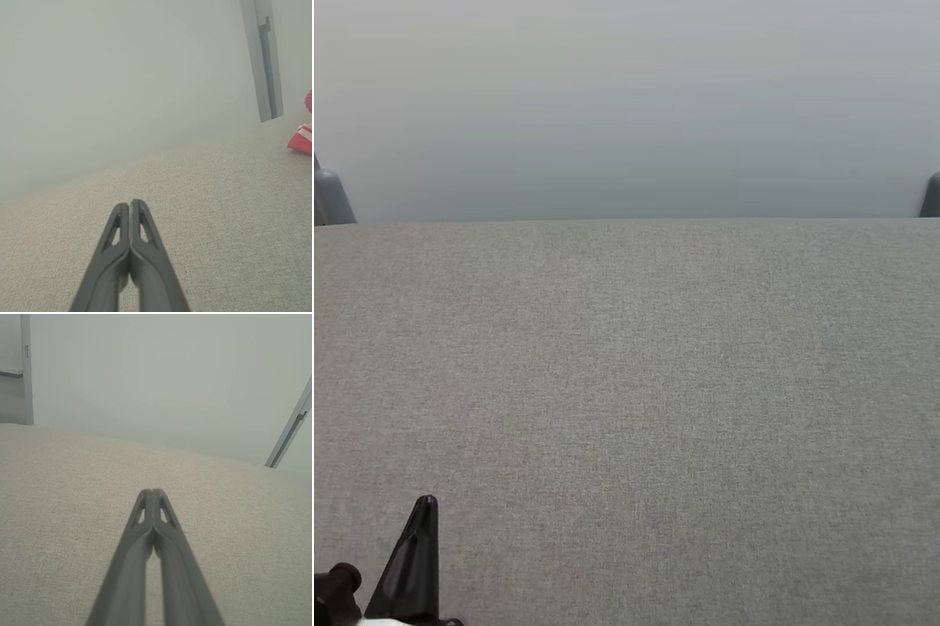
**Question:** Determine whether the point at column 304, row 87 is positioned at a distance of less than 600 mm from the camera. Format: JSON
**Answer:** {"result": false}

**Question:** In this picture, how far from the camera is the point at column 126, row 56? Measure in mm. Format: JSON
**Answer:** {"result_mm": 755}

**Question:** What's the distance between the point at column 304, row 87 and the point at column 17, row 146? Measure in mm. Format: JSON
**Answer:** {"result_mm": 870}

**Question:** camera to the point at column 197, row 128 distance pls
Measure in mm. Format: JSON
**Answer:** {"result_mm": 818}

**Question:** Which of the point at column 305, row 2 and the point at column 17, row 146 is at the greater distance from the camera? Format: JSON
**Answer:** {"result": "point at column 17, row 146"}

